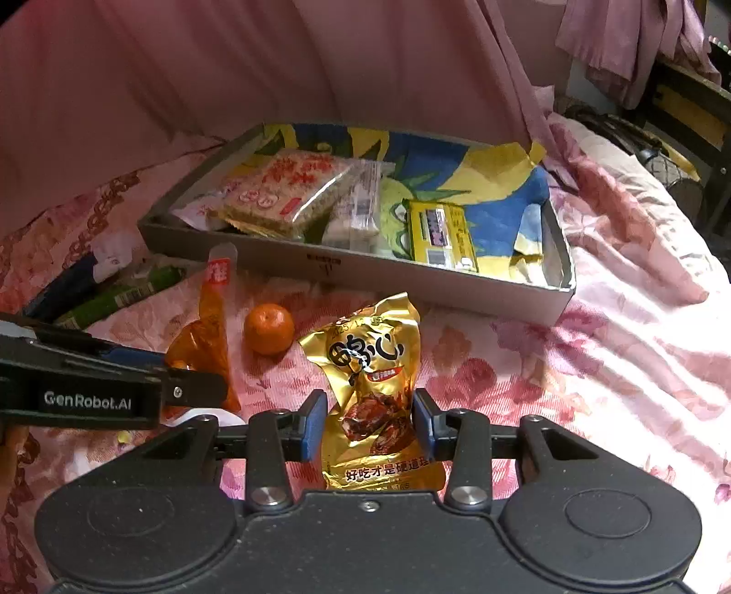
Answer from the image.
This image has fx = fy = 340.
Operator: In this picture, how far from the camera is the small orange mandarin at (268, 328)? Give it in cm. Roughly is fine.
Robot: About 20cm.
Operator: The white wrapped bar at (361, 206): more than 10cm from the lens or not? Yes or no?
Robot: Yes.
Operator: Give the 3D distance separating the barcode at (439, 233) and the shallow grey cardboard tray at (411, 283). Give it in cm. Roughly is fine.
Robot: About 7cm.
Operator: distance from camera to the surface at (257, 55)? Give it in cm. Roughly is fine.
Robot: About 38cm.
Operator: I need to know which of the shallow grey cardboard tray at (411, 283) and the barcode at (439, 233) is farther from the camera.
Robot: The barcode.
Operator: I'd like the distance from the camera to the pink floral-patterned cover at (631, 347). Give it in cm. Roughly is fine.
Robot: About 23cm.
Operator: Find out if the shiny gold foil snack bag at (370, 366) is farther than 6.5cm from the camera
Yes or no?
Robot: Yes.
